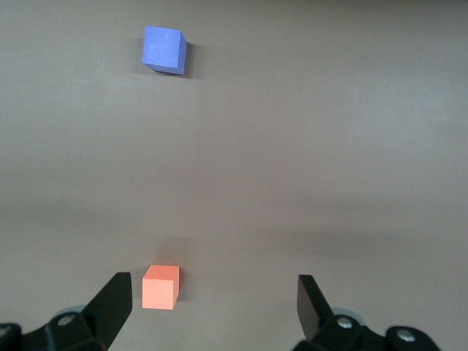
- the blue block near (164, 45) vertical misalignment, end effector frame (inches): up 9.5
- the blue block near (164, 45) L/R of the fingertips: left
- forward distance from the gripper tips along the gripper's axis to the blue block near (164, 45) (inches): 13.3
